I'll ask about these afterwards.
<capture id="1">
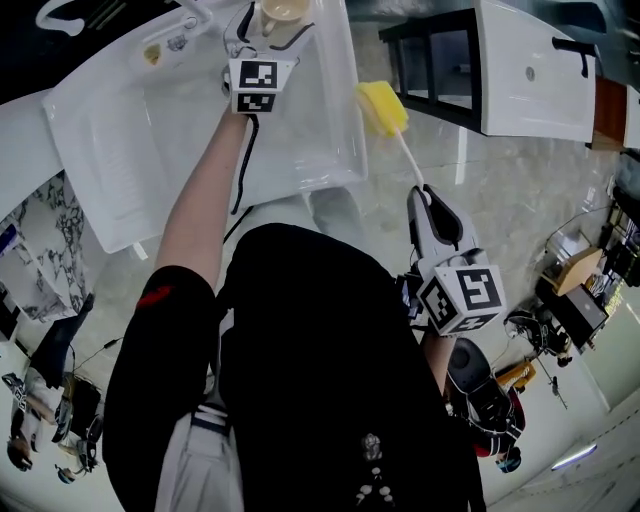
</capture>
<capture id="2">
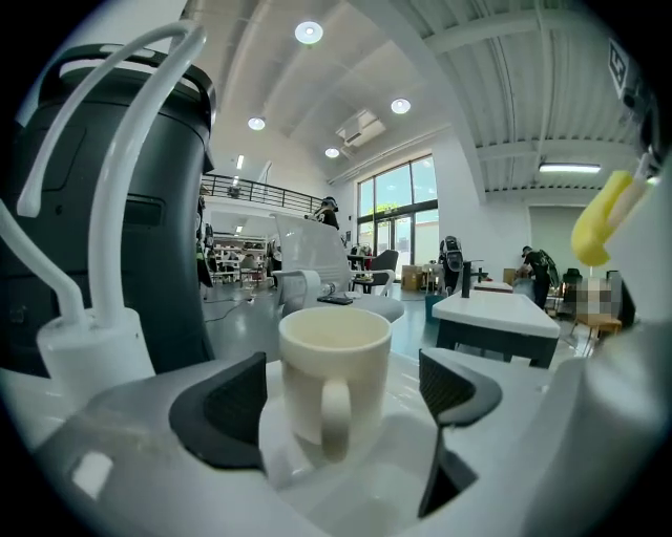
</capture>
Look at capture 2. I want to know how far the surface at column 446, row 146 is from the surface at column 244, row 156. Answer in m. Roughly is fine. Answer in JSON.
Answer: {"value_m": 6.0}
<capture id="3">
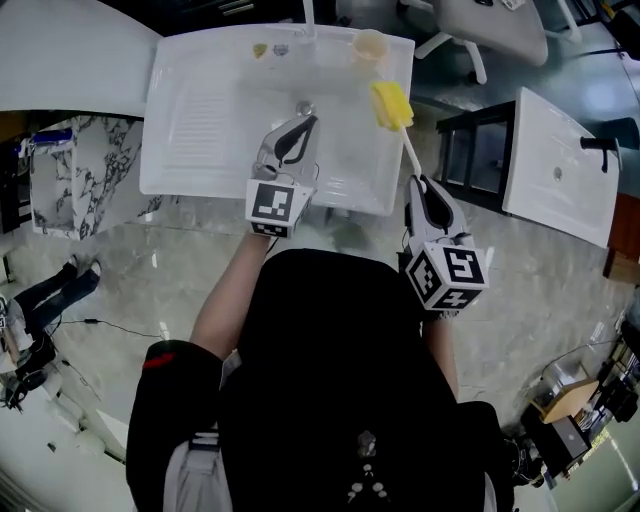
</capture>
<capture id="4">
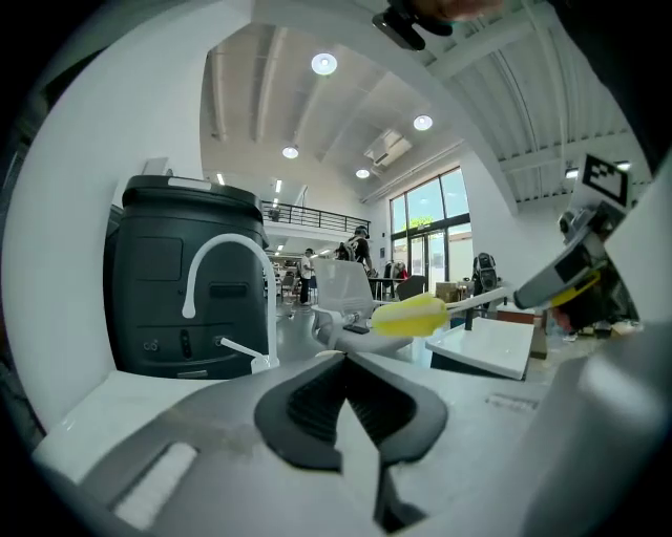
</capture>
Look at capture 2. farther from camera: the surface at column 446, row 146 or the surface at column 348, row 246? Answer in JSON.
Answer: {"value": "surface at column 348, row 246"}
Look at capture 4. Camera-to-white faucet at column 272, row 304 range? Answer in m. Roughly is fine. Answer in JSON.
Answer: {"value_m": 0.3}
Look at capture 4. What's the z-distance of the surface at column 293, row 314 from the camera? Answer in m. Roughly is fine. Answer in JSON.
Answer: {"value_m": 3.0}
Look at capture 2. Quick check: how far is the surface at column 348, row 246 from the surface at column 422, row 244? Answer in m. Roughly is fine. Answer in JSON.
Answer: {"value_m": 2.7}
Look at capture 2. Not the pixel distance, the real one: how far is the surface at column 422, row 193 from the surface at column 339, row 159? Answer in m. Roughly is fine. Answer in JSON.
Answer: {"value_m": 3.7}
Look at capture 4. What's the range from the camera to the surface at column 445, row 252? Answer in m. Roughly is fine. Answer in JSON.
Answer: {"value_m": 4.3}
